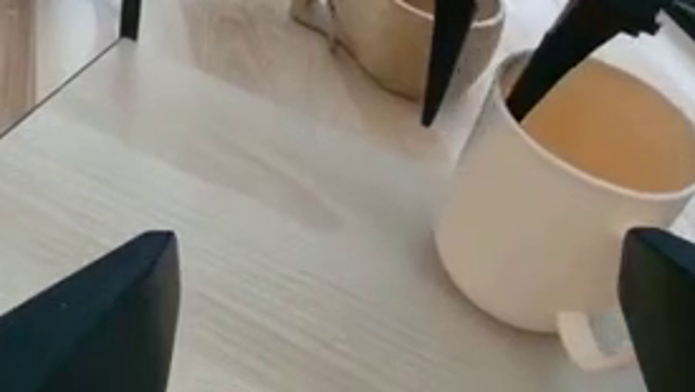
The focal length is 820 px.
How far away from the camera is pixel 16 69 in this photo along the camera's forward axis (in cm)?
44.7

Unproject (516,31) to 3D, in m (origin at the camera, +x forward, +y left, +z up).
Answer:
(0.628, -0.130, 0.128)

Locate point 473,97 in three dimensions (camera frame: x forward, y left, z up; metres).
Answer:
(0.543, -0.083, 0.066)

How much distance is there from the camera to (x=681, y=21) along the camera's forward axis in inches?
28.07

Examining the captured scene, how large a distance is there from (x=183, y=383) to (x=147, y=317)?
0.207m

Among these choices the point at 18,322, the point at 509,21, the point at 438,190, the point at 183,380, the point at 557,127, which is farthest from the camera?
the point at 509,21

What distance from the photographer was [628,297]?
0.108 meters

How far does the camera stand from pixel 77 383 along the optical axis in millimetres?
74

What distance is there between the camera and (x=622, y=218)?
0.939 feet

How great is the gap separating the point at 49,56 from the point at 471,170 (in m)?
0.274

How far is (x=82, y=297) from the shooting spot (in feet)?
0.273

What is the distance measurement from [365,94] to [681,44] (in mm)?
328

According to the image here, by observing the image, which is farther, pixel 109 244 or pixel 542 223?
pixel 109 244

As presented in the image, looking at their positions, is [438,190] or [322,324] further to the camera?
[438,190]

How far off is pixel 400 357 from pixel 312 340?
0.115 ft

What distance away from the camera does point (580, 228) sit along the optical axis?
11.48 inches

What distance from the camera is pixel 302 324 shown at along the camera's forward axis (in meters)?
0.321
